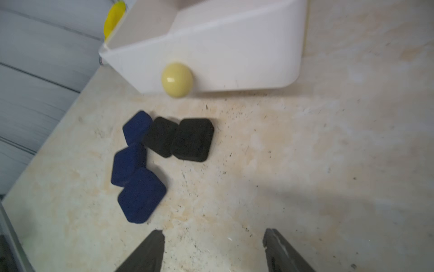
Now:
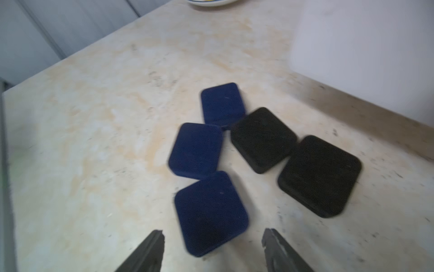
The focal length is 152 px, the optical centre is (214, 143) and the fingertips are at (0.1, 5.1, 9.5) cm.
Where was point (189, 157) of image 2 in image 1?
[121, 171]
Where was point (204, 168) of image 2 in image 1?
[130, 172]
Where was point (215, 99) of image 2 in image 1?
[131, 127]
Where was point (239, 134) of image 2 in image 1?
[146, 140]
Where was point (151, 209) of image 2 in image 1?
[114, 215]
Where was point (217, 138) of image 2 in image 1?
[135, 150]
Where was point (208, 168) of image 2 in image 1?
[133, 171]
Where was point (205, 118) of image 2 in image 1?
[127, 142]
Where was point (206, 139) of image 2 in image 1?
[129, 154]
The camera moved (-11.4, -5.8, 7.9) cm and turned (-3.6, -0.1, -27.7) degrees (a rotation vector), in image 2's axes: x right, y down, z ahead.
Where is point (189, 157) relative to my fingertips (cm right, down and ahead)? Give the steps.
In image 1: (121, 171)
Lens distortion: small
Without the rotation = (121, 171) rotated by (3.6, 0.1, 27.7) degrees = (121, 115)
Shift in x = 121 - 189 = -68 px
Pixels from centre = 121 - 214 = -93 px
Depth = (focal length * move right - pixels from centre * move ahead) / shift = (152 * (-11.4) - (-93) * 7.9) / (-68) = (-1732.8 - (-734.7)) / (-68) = -998.1 / (-68) = 14.7 cm
Right of the camera = (x - centre x) * depth / focal length = (189 - 214) * 14.7 / 152 = -2.4 cm
Down from the camera = (y - centre y) * depth / focal length = (157 - 143) * 14.7 / 152 = 1.4 cm
From the fingertips = (right, down, depth) - fingertips = (-2.4, 1.4, 14.7) - (0.1, 5.1, 9.5) = (-2.5, -3.7, 5.2) cm
Is that point where the fingertips would close? no
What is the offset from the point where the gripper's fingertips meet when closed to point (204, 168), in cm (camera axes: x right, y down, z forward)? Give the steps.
In image 1: (130, 172)
Lens distortion: small
Without the rotation = (130, 172) rotated by (3.6, 0.1, 27.7) degrees = (129, 121)
Shift in x = 129 - 204 = -75 px
Pixels from centre = 129 - 214 = -85 px
Depth = (focal length * move right - pixels from centre * move ahead) / shift = (152 * (-11.4) - (-85) * 7.9) / (-75) = (-1732.8 - (-671.5)) / (-75) = -1061.3 / (-75) = 14.2 cm
Right of the camera = (x - centre x) * depth / focal length = (204 - 214) * 14.2 / 152 = -0.9 cm
Down from the camera = (y - centre y) * depth / focal length = (168 - 143) * 14.2 / 152 = 2.3 cm
From the fingertips = (right, down, depth) - fingertips = (-0.9, 2.3, 14.2) - (0.1, 5.1, 9.5) = (-1.0, -2.8, 4.7) cm
Is that point where the fingertips would close? no
